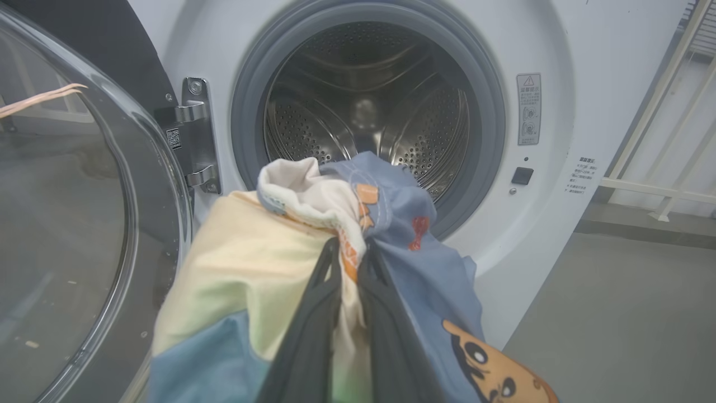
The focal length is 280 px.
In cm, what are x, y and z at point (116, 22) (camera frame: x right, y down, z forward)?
(-17.2, -12.3, 18.5)

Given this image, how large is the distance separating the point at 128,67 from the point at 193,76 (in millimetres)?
83

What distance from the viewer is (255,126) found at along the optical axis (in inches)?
12.35

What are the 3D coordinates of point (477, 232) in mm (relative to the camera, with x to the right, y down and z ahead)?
(168, 53, 378)

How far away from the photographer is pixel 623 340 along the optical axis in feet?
2.146

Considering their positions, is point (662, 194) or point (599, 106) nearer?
point (599, 106)

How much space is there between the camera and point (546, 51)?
27.3cm

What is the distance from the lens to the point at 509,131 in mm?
316

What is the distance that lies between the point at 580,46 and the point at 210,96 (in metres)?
0.381

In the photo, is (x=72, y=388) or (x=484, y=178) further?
(x=484, y=178)

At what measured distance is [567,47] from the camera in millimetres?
261

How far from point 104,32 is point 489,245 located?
45.4 centimetres

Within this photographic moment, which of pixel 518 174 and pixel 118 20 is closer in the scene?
pixel 118 20

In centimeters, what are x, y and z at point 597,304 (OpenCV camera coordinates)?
(68.8, 31.5, 75.4)

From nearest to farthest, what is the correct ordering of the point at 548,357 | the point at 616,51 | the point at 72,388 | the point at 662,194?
the point at 72,388 < the point at 616,51 < the point at 548,357 < the point at 662,194

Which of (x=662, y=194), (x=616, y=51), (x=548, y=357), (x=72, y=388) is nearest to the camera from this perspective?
(x=72, y=388)

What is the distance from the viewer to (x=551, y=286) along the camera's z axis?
800mm

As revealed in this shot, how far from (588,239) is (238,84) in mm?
1350

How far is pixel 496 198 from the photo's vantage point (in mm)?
355

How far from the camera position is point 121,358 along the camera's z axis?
20.4 centimetres

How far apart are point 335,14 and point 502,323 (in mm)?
492

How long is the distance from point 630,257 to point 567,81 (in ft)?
3.725

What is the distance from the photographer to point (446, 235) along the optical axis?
382 mm
